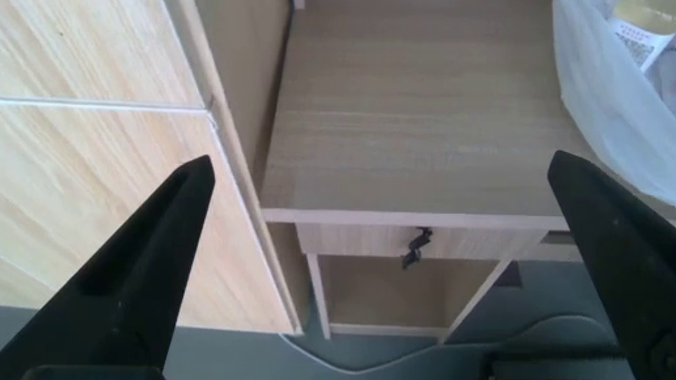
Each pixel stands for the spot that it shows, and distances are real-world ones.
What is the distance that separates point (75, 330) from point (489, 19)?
63.7cm

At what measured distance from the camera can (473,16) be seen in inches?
23.72

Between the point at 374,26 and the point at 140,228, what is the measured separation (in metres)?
0.550

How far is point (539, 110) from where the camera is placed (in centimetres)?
50.5

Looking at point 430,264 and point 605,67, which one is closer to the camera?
point 605,67

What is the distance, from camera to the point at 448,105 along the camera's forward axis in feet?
1.668

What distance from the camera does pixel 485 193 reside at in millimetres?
442

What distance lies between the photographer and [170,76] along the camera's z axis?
1.082ft

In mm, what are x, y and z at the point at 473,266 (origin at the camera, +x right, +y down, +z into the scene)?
(229, 131, 747)

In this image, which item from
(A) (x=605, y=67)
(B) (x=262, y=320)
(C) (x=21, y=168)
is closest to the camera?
(A) (x=605, y=67)

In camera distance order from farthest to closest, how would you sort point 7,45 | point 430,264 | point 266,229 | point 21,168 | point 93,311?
point 430,264 > point 266,229 > point 21,168 > point 7,45 > point 93,311

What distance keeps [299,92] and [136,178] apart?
205 millimetres

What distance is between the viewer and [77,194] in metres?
0.496

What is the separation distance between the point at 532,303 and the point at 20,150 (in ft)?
3.570

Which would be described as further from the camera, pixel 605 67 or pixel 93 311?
pixel 605 67

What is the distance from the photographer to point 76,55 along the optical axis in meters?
0.319

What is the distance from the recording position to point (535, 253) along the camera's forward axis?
0.544m

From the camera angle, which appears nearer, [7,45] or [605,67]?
[7,45]

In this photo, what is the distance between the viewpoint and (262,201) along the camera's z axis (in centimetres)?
44.1

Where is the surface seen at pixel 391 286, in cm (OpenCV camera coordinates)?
(11.7, 22.0, 99.5)

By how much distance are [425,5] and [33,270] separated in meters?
0.761

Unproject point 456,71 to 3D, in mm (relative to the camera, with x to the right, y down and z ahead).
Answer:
(145, -146, 540)

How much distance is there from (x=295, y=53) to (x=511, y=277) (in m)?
0.863
